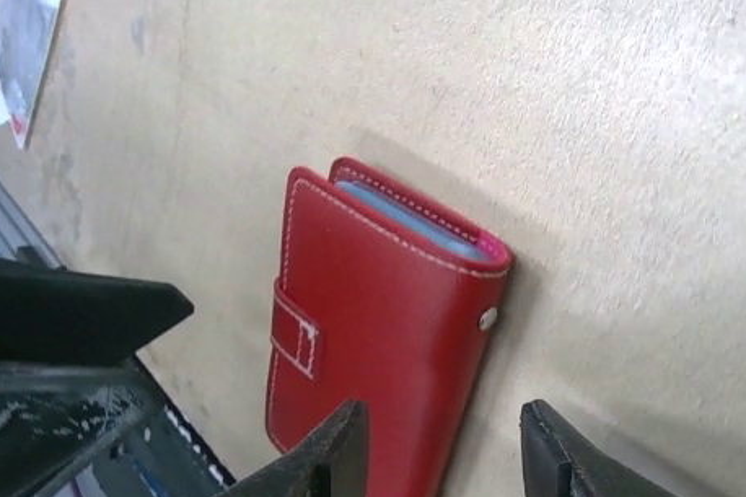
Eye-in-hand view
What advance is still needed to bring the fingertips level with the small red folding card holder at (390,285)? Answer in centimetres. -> around 3.8 cm
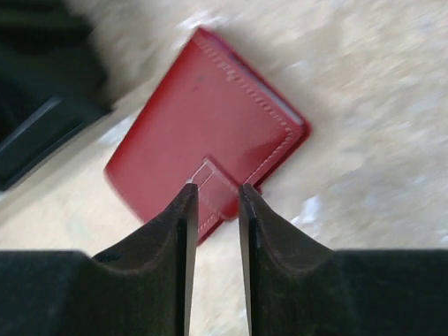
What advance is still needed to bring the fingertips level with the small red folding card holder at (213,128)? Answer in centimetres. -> around 3.5 cm
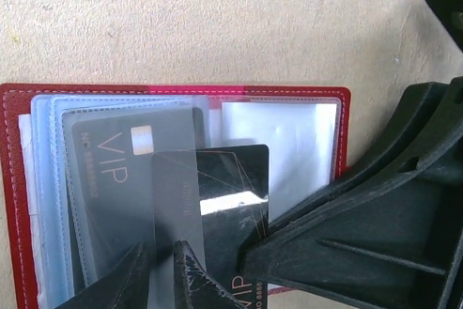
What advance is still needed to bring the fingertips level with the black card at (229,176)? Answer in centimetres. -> around 2.9 cm
